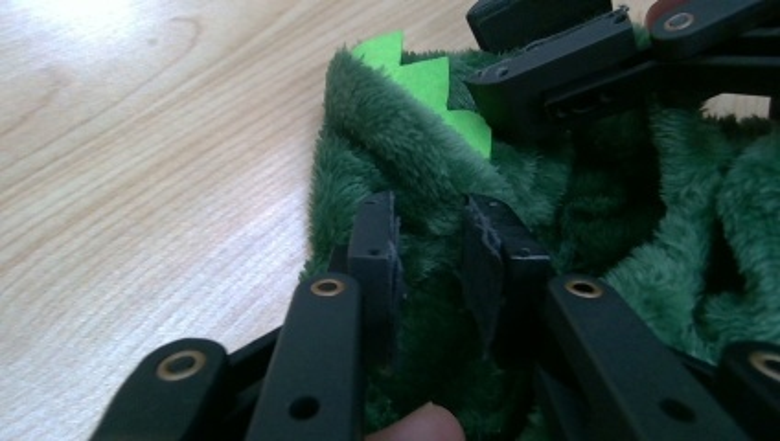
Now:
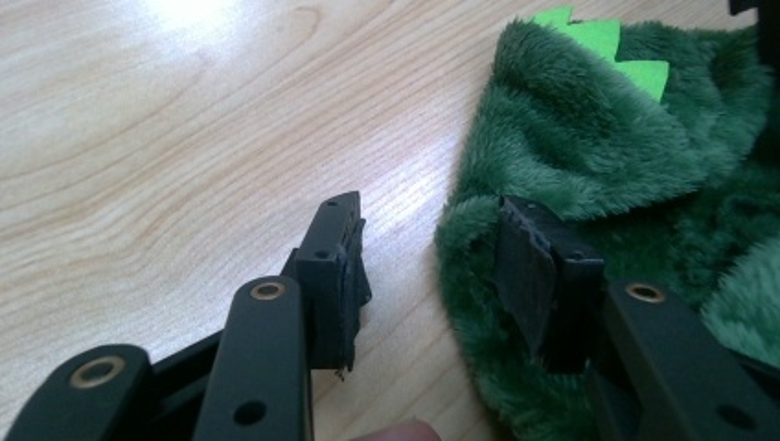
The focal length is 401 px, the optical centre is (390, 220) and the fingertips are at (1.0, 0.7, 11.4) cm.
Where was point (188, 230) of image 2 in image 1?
[39, 283]
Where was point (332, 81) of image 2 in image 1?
[215, 102]
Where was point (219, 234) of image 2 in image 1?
[81, 284]
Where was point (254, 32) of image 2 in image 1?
[120, 45]
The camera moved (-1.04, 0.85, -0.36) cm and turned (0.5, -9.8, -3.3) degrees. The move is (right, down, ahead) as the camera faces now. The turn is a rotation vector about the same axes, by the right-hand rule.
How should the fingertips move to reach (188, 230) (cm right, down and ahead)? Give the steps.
Same point in image 1: (39, 283)
Lens distortion: small
Without the rotation = (39, 283) rotated by (-0.5, 9.8, 3.3) degrees = (142, 263)
Shift in x = 142 - 188 = -46 px
Pixels from centre = 142 - 390 = -248 px
Depth = (focal length × move right - pixels from centre × move ahead) / shift = (401 × (-1.04) - (-248) × (-0.36)) / (-46) = (-417.04 - 89.28) / (-46) = -506.32 / (-46) = 11.0 cm
Right of the camera = (x - centre x) × depth / focal length = (188 - 390) × 11.0 / 401 = -5.5 cm
Down from the camera = (y - centre y) × depth / focal length = (230 - 220) × 11.0 / 401 = 0.3 cm
Offset = (right, down, depth) - fingertips = (-5.5, 0.3, 11.0) - (1.0, 0.7, 11.4) = (-6.5, -0.4, -0.4) cm
Is that point where the fingertips would close? no
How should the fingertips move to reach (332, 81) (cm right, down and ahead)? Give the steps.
Same point in image 1: (215, 102)
Lens distortion: small
Without the rotation = (215, 102) rotated by (-0.5, 9.8, 3.3) degrees = (298, 105)
Shift in x = 298 - 332 = -34 px
Pixels from centre = 298 - 390 = -92 px
Depth = (focal length × move right - pixels from centre × move ahead) / shift = (401 × (-1.04) - (-92) × (-0.36)) / (-34) = (-417.04 - 33.12) / (-34) = -450.16 / (-34) = 13.2 cm
Right of the camera = (x - centre x) × depth / focal length = (332 - 390) × 13.2 / 401 = -1.9 cm
Down from the camera = (y - centre y) × depth / focal length = (81 - 220) × 13.2 / 401 = -4.6 cm
Offset = (right, down, depth) - fingertips = (-1.9, -4.6, 13.2) - (1.0, 0.7, 11.4) = (-2.9, -5.3, 1.8) cm
Is that point where the fingertips would close? no
